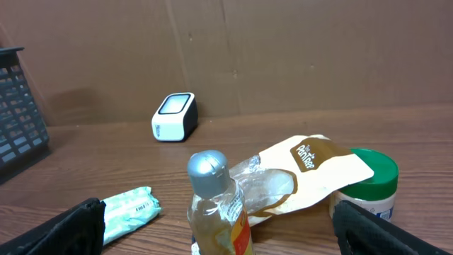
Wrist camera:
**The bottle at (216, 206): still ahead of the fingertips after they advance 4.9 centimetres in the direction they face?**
Yep.

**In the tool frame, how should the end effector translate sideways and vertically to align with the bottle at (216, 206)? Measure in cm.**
0.7 centimetres left / 5.8 centimetres down.

